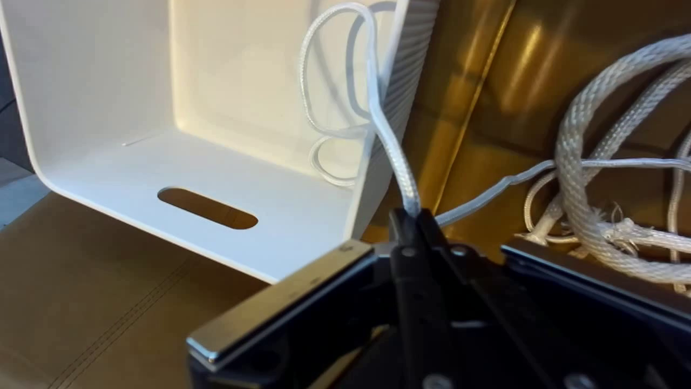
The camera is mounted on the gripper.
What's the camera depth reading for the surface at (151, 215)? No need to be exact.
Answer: about 33 cm
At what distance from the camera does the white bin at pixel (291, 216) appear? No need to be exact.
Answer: about 36 cm
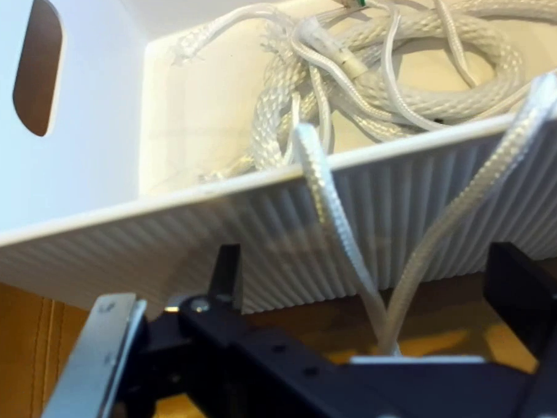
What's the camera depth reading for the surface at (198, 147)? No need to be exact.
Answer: about 34 cm
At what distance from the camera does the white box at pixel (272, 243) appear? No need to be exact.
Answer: about 17 cm
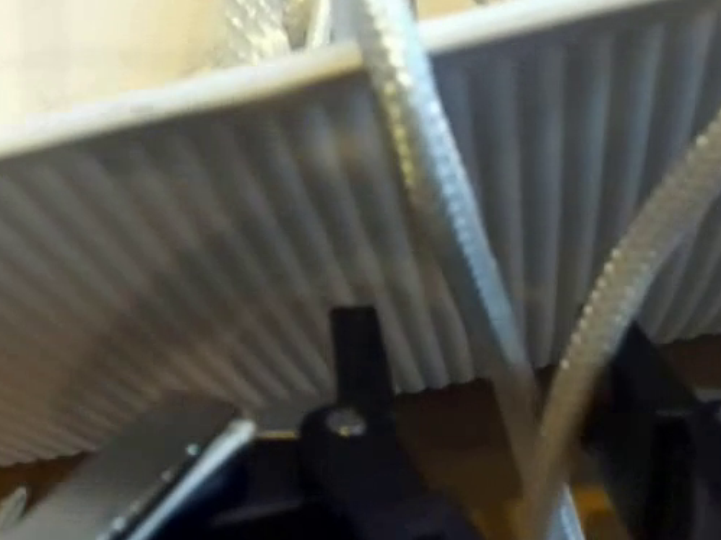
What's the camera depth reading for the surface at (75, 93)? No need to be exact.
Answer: about 33 cm
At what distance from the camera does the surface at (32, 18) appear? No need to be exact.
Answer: about 35 cm
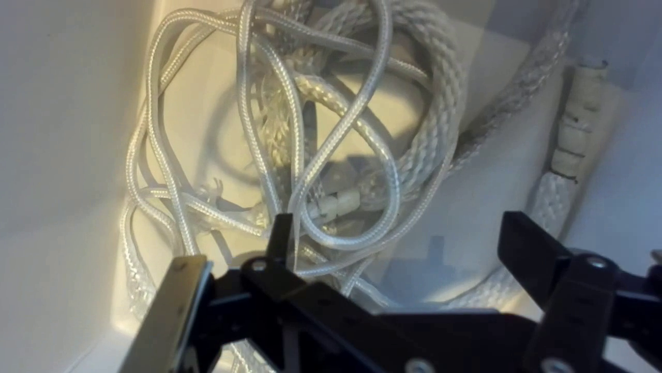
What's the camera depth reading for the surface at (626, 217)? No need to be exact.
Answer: about 21 cm
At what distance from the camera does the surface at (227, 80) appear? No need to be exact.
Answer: about 22 cm
